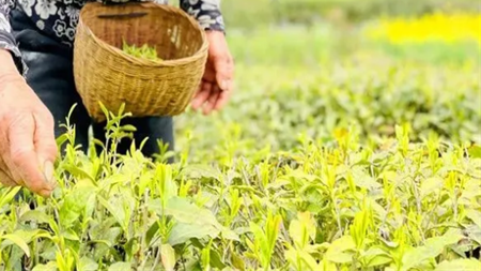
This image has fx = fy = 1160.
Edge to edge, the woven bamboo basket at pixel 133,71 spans 0.3 meters.
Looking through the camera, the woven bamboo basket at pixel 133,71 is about 2.4 meters away.
